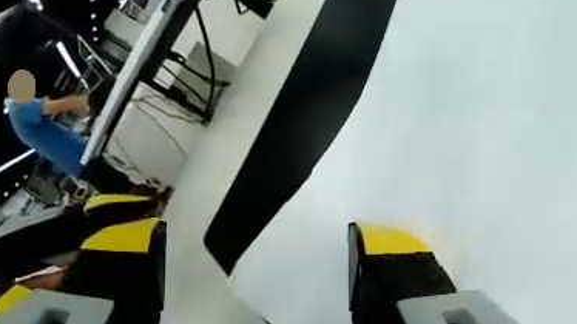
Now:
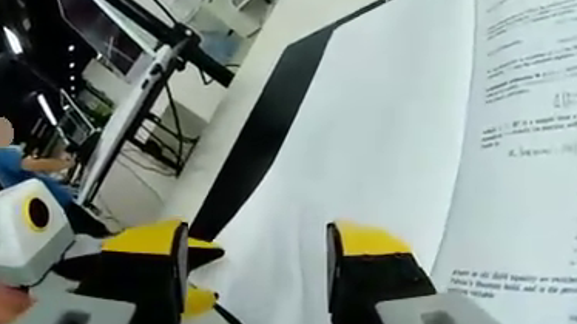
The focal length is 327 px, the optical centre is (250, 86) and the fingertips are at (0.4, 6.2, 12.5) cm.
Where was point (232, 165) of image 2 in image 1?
[285, 108]
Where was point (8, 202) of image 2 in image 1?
out of view
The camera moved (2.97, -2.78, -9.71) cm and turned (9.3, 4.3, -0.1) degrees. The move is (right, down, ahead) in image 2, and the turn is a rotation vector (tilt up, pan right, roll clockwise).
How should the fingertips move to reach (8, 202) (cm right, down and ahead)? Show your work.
In image 1: out of view, so can't triangulate
Depth by eye ≈ 16.8 cm
Right of the camera ≈ -16.6 cm
Down from the camera ≈ 8.0 cm
From the fingertips = (right, down, depth) - fingertips = (-16.6, 8.0, 16.8) - (0.4, 6.2, 12.5) = (-17.0, 1.8, 4.3) cm
Would closing now pinch that exact spot? no
